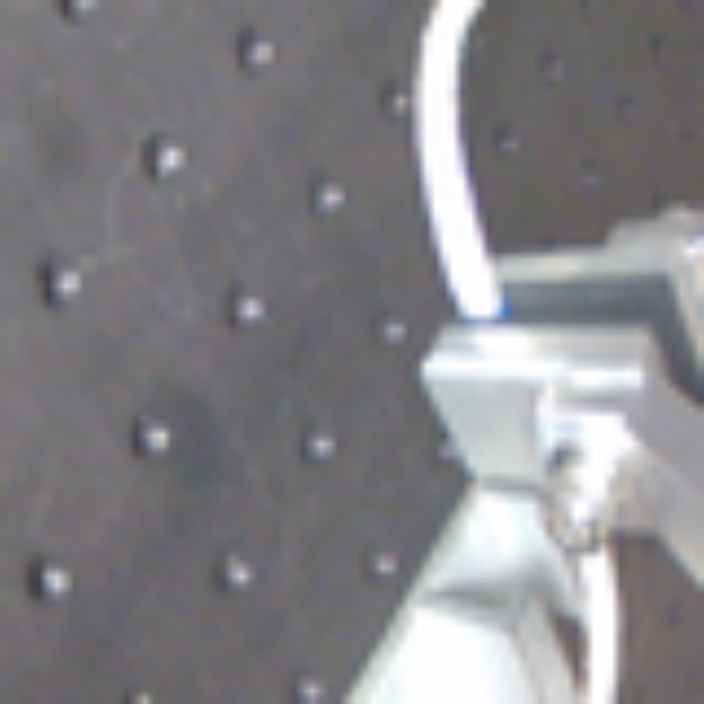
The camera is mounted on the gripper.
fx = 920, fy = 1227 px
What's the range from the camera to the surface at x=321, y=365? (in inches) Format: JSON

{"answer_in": 6.7}

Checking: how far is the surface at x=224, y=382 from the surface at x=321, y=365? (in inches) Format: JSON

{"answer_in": 0.8}

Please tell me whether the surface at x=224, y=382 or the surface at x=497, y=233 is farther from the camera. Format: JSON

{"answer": "surface at x=497, y=233"}

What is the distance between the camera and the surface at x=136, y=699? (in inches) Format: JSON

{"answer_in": 5.8}

